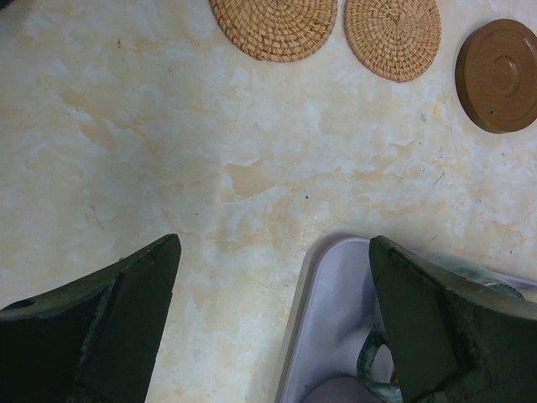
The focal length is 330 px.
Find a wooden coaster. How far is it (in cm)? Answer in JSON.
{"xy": [497, 62], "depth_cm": 31.6}
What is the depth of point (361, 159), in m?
0.288
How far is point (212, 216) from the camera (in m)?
0.254
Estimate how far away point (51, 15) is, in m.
0.219
